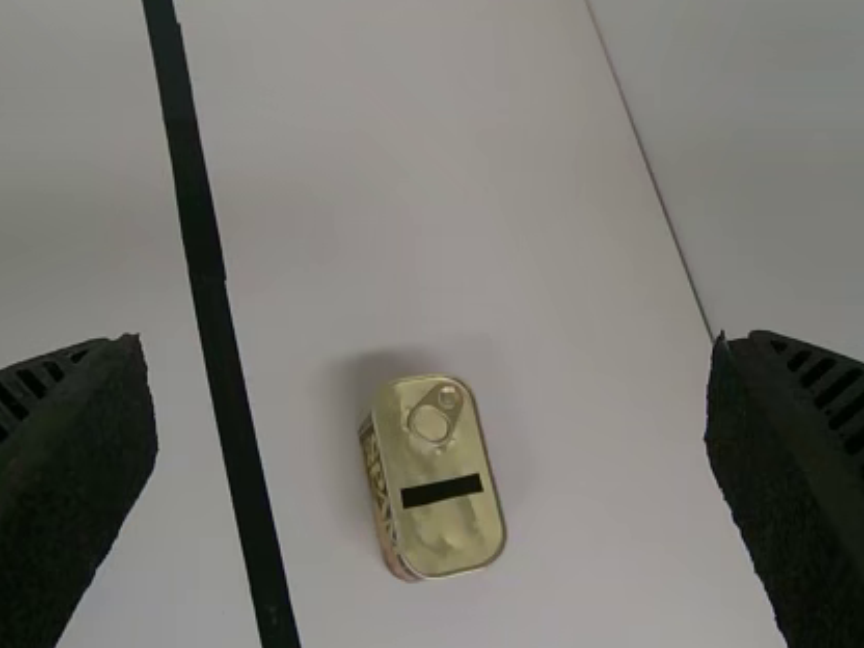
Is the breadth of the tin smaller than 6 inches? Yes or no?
yes
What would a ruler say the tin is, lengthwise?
3.9 inches, roughly.
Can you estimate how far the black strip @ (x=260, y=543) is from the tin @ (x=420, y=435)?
About 3.9 inches, straight-line.
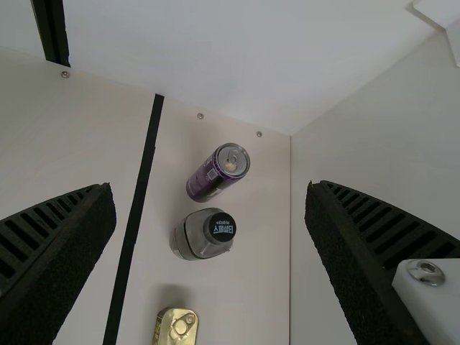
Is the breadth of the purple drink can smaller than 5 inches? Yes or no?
yes
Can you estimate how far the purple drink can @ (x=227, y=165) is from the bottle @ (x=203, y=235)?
About 4.1 inches, straight-line.
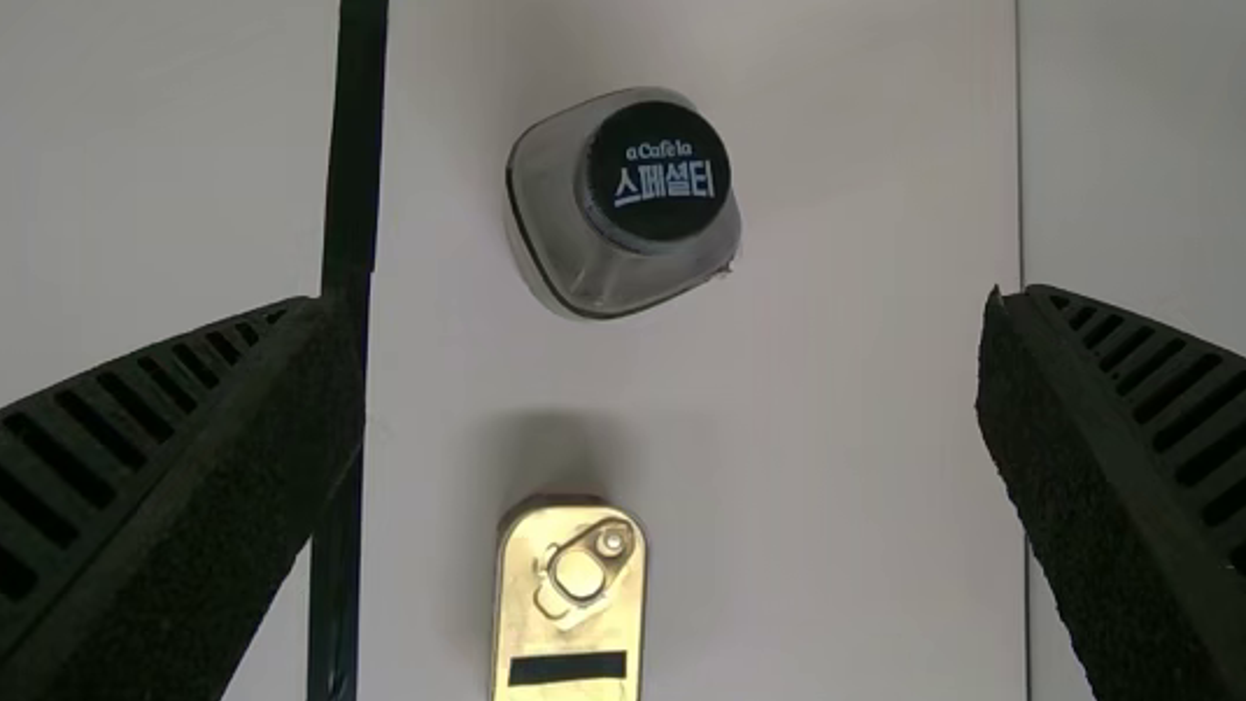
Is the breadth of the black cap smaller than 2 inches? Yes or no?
yes
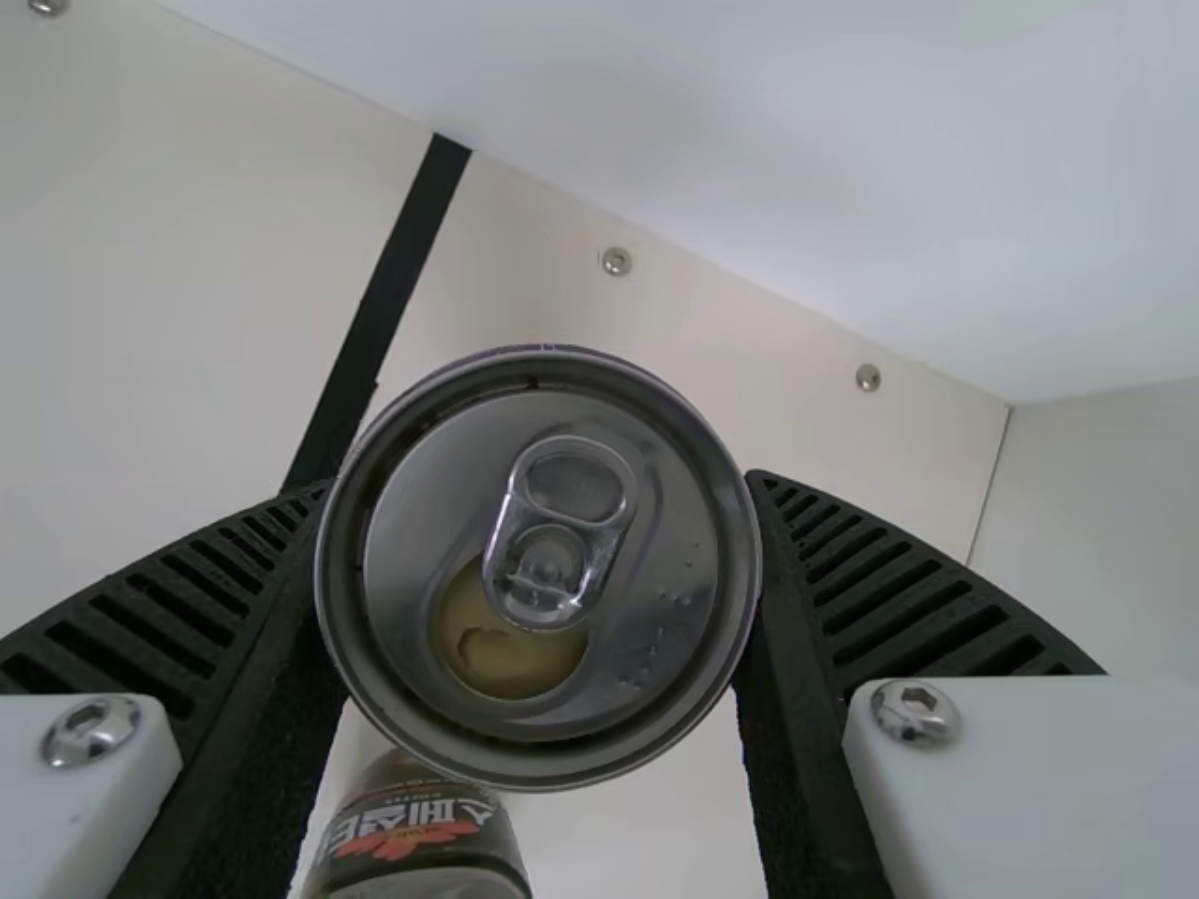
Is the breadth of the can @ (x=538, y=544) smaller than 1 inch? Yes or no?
no
